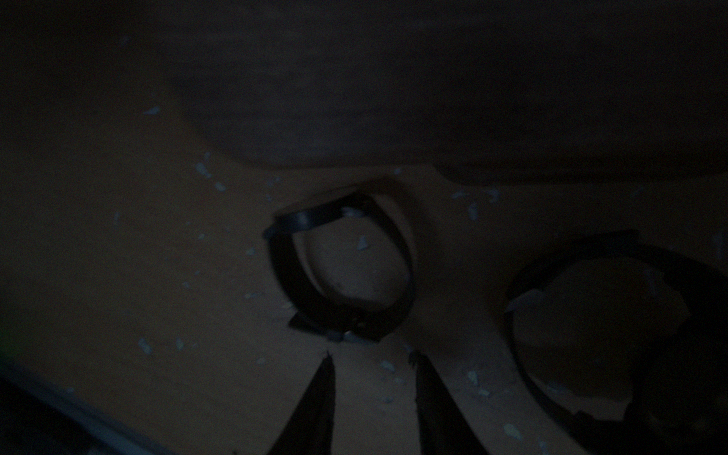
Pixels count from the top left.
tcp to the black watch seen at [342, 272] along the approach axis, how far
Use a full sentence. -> Moving straight along its axis, the tool tip reaches the level of the black watch seen at [342, 272] after 5 cm.
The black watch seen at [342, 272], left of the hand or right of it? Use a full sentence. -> Measured against the claw, the black watch seen at [342, 272] lies left.
